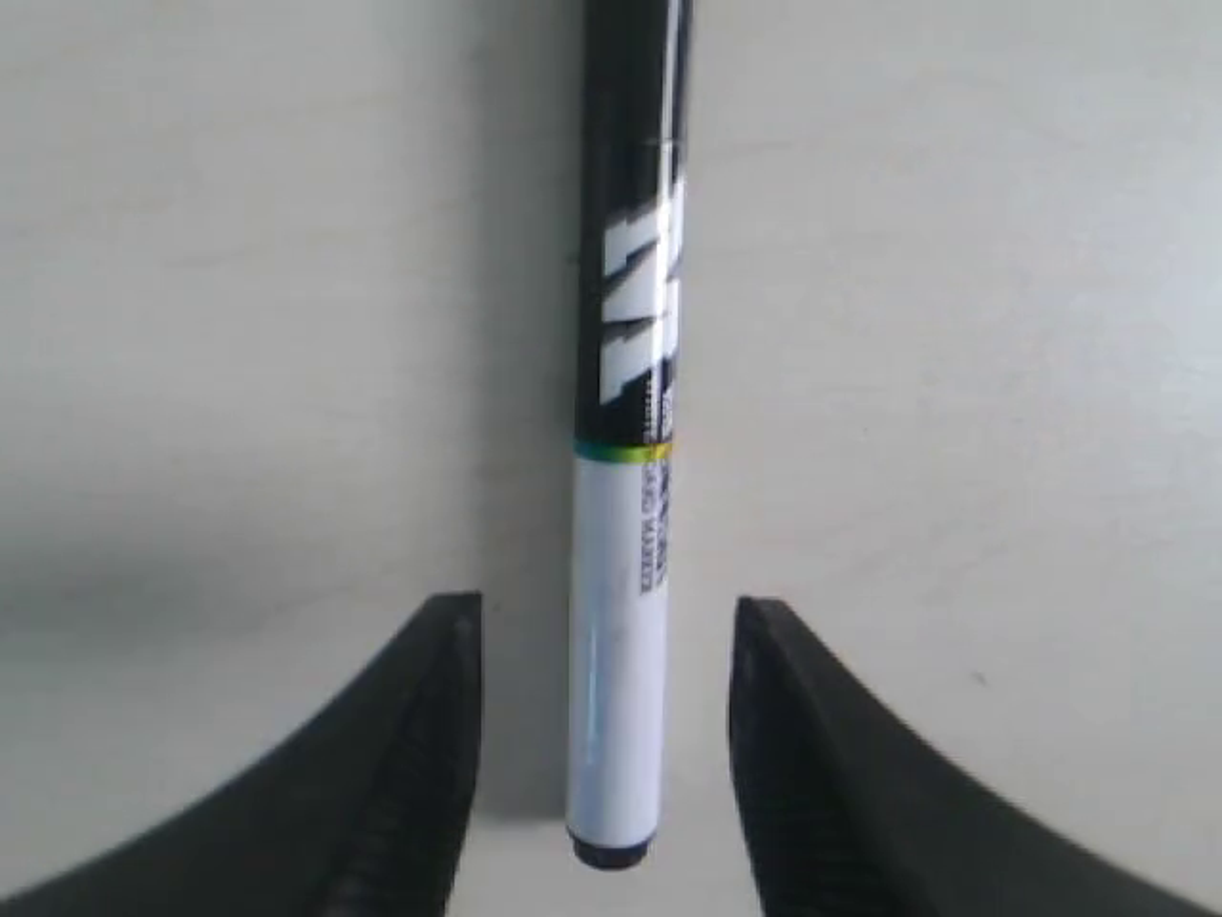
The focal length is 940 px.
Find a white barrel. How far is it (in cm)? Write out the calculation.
Location: (619, 671)
Edge pixels: (614, 848), (622, 460)
Size in the image = √((622 - 614)² + (848 - 460)²) = 388 px
True size ≈ 6.1 cm
Distance = focal length × true size / size in the image = 940 × 6.1 / 388 = 14.8 cm
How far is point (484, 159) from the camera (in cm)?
13.3
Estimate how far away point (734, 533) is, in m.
0.154
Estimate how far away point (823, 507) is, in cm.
15.6
